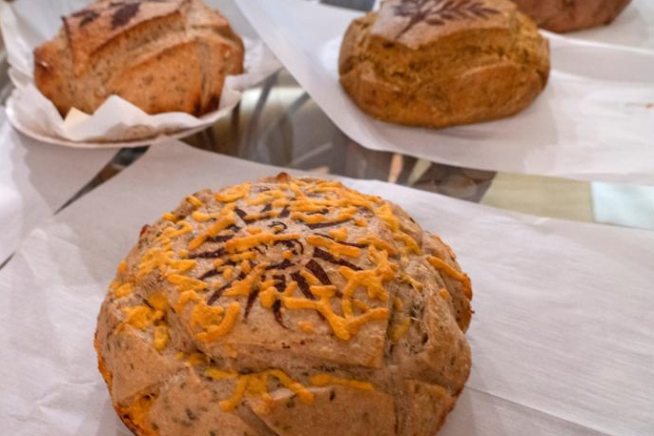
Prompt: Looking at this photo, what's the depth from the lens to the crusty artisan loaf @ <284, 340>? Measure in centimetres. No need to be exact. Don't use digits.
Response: thirty-three centimetres

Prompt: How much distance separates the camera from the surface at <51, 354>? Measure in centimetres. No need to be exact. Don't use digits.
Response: forty-two centimetres

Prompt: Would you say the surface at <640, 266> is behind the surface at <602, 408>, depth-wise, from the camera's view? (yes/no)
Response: yes

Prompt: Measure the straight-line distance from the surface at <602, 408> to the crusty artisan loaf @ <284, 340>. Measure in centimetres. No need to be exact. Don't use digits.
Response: nineteen centimetres

